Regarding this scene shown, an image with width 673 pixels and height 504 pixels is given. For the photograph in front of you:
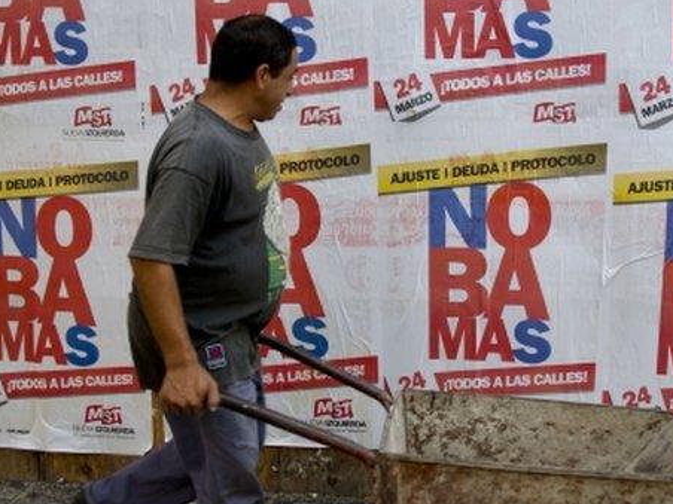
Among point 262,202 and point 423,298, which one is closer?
point 262,202

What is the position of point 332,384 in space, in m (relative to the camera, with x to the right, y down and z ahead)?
(-0.01, 0.60, 4.89)

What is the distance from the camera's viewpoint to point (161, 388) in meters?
3.58

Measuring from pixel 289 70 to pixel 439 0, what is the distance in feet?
3.84

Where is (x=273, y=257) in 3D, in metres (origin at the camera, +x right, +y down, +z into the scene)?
(-0.21, 0.02, 3.74)

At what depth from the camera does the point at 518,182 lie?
452cm

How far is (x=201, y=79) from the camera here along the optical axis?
480cm

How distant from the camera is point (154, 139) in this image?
4896mm

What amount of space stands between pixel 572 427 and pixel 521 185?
1.17 m

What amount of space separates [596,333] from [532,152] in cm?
83

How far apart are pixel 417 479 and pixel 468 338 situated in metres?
1.48

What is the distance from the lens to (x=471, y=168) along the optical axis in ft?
14.9

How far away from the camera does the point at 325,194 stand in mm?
4732

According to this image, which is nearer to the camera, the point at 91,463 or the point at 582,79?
the point at 582,79

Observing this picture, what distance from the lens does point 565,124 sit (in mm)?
4438

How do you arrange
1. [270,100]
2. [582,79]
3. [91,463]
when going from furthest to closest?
1. [91,463]
2. [582,79]
3. [270,100]

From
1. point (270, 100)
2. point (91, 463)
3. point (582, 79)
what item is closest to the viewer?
point (270, 100)

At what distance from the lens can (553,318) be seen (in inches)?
180

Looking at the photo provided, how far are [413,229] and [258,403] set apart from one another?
46.9 inches

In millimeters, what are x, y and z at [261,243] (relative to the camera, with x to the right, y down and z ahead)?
(-246, -30, 3658)

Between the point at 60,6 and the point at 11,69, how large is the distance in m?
0.36

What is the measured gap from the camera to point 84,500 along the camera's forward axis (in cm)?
418
